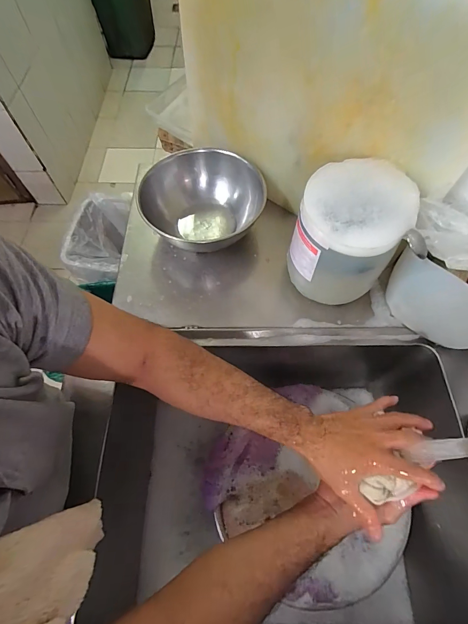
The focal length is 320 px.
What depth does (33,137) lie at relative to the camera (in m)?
1.597

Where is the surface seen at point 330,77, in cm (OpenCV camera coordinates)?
(12.3, -29.8, 40.7)

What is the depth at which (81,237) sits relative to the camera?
106.0cm

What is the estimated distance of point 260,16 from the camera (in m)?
0.457

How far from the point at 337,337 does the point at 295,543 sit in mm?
293

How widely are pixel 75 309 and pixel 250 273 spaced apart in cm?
35.5

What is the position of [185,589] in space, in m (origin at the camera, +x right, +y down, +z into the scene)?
(-0.047, 0.269, 0.310)

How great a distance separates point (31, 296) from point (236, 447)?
48.0 cm

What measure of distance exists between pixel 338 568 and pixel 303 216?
0.555 m

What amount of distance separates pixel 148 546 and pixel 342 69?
846mm

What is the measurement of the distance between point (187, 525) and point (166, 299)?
0.461 meters

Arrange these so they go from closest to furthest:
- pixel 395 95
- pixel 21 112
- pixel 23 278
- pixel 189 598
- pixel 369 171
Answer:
pixel 23 278, pixel 189 598, pixel 395 95, pixel 369 171, pixel 21 112

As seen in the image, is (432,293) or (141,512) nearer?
(432,293)

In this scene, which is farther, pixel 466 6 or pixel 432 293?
pixel 432 293

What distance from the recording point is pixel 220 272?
57.5 centimetres

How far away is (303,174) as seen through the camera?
55.2 centimetres

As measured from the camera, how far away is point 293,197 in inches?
23.83

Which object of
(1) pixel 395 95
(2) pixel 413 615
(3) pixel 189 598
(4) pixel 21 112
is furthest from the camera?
(4) pixel 21 112

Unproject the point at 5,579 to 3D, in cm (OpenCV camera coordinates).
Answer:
(-12.3, 14.4, 17.2)

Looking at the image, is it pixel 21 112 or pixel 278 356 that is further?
pixel 21 112

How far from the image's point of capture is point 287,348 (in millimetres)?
526

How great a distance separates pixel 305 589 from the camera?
20.23 inches

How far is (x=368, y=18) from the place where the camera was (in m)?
0.351
